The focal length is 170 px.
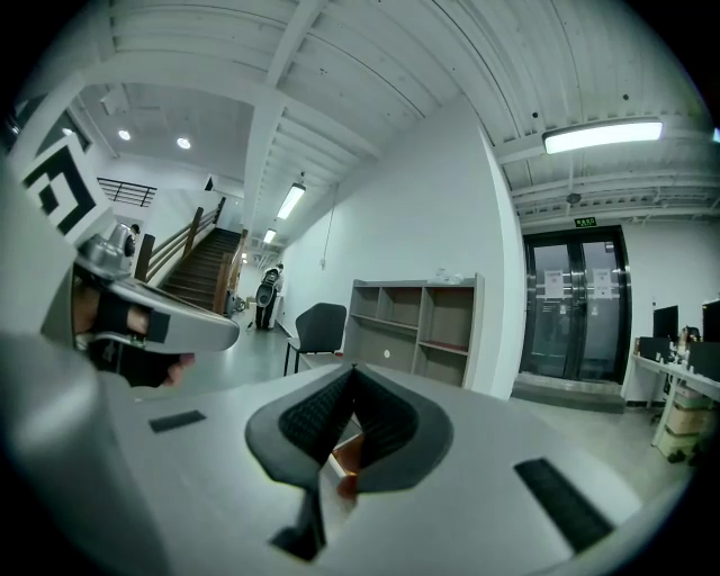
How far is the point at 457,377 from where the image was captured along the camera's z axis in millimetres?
669

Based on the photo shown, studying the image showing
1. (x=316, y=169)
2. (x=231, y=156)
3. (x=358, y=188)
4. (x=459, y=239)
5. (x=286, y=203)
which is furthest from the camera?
(x=231, y=156)

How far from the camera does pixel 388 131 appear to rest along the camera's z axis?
1.348 m

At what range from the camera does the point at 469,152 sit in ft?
2.507

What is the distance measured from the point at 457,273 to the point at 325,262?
65.07 inches

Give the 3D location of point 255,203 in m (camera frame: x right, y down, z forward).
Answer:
(-1.940, -1.554, 2.763)

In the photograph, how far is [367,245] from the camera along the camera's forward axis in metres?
1.456

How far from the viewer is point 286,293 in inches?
139.68

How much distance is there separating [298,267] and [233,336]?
3.156m

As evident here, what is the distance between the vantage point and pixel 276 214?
3390 mm

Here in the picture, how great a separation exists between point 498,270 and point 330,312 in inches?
43.29

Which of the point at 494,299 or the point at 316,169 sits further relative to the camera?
the point at 316,169

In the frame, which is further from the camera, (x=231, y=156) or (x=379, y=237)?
(x=231, y=156)

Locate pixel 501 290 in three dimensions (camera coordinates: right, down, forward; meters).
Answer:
(0.612, 0.026, 0.601)

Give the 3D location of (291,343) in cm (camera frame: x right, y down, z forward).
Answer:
(-56.5, 50.4, 135.3)

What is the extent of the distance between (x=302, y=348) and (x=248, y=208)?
3.218m

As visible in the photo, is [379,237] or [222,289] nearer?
[379,237]

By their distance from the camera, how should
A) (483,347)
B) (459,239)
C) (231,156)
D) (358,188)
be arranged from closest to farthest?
(483,347)
(459,239)
(358,188)
(231,156)

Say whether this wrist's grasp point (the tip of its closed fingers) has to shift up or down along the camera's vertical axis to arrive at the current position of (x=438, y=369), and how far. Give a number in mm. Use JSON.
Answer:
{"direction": "down", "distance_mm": 374}

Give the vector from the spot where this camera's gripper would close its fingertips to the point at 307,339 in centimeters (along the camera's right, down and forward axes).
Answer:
(-36.5, 35.0, 108.8)

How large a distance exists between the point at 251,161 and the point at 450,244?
2.434m

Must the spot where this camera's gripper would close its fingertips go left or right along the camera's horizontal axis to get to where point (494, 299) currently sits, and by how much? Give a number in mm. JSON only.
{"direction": "right", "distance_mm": 597}

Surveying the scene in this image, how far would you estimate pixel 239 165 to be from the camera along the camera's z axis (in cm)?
307.4

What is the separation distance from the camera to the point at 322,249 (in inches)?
89.54

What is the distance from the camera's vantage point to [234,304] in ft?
12.008

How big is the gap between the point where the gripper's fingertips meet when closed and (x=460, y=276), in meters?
0.769

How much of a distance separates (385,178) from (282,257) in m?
3.849
